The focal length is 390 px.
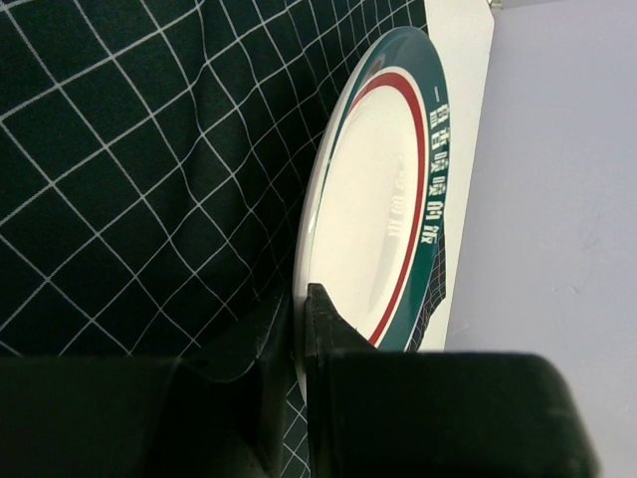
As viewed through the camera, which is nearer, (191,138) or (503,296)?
(191,138)

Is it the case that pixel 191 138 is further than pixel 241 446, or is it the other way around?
pixel 191 138

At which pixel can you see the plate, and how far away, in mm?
[383, 189], 217 mm

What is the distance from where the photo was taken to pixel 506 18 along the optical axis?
0.522 metres

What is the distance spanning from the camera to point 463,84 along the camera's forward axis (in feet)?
1.279

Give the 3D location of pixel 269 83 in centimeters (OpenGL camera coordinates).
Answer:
(-1.7, 6.2, -14.8)

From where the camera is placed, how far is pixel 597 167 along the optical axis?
0.485 meters

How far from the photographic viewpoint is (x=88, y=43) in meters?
0.093

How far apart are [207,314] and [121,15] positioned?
0.094 metres

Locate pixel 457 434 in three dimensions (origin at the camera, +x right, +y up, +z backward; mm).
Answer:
(11, -15, -30)

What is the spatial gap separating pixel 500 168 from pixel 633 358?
0.293m

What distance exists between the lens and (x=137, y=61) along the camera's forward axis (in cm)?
10.4

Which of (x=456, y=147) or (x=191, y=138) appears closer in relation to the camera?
(x=191, y=138)

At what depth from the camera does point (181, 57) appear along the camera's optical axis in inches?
4.51

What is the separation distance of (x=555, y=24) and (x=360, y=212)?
0.493m

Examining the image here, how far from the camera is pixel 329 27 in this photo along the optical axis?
175mm

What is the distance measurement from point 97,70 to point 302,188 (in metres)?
0.096

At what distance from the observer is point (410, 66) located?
0.192 m
